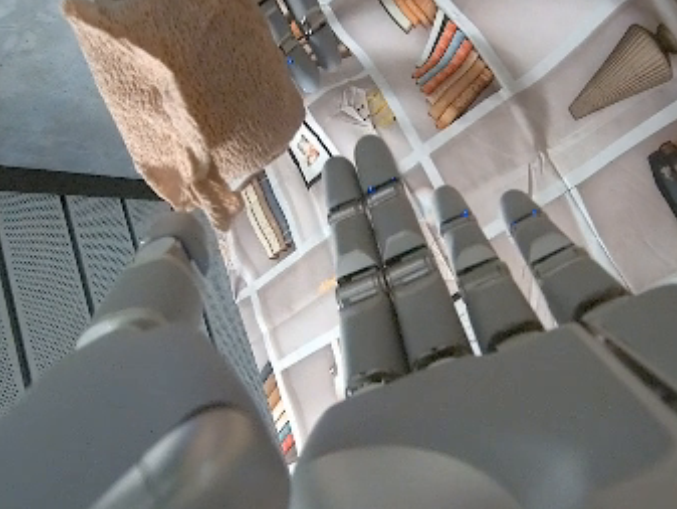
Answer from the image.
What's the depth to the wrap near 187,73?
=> Depth: 166 mm.
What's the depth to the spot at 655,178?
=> Depth: 526 mm.
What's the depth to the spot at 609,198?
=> Depth: 558 mm.
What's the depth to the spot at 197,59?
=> Depth: 166 mm.
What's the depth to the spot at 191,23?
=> Depth: 161 mm.
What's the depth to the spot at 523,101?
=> Depth: 624 mm.
